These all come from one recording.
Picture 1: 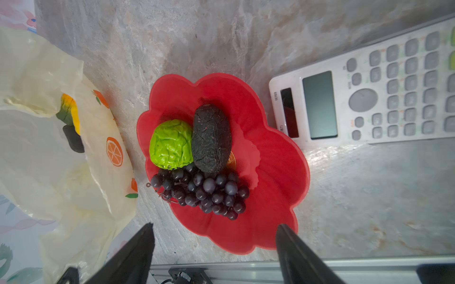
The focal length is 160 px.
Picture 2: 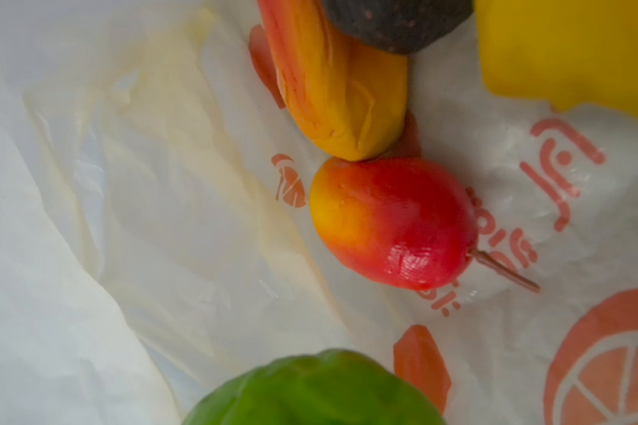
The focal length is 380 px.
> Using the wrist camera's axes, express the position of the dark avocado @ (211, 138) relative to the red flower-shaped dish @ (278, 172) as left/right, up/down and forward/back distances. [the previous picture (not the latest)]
Left by 8.0 cm, up by 3.8 cm, back by 0.2 cm.
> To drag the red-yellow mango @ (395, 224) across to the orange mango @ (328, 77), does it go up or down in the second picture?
Up.
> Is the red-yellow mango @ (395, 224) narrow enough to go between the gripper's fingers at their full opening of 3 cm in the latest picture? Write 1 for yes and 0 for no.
0
